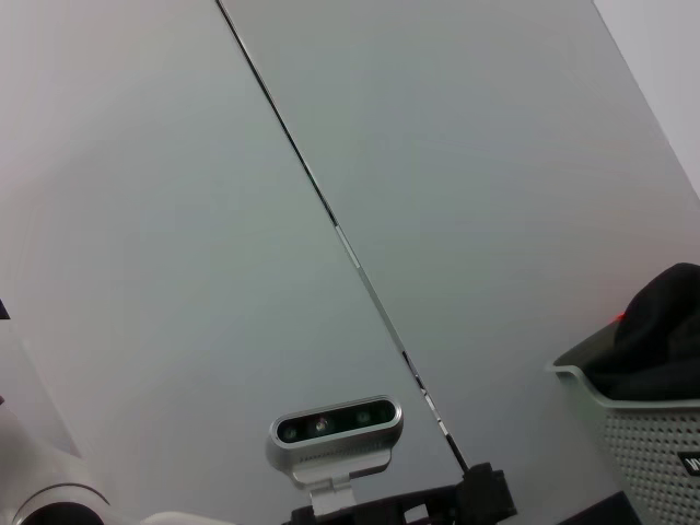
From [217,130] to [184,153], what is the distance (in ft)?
0.16

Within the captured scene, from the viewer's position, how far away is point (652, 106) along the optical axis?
0.81 meters

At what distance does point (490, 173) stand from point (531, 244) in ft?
0.32

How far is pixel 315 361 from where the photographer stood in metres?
0.78

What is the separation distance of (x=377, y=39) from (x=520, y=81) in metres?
0.18

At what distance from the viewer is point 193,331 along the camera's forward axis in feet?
2.57

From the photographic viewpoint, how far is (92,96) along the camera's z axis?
79.4 cm

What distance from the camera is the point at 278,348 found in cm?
78.3

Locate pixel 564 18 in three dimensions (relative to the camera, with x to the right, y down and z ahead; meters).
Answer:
(0.255, -0.303, 0.821)

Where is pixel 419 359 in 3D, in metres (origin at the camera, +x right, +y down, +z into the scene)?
(0.074, 0.112, 0.783)

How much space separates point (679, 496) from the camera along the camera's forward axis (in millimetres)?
549

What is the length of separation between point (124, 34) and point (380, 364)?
498 millimetres

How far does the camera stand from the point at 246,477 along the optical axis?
2.544 feet

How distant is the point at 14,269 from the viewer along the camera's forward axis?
0.79 m

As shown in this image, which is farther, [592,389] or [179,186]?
[179,186]

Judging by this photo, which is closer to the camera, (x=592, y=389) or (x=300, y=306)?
(x=592, y=389)

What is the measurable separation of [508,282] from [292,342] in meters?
0.27

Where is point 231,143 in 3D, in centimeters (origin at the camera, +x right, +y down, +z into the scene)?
(-15.1, -14.5, 79.4)

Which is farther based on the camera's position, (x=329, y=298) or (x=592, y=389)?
(x=329, y=298)

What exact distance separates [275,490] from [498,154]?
1.568 ft

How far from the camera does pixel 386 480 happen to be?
0.77 meters
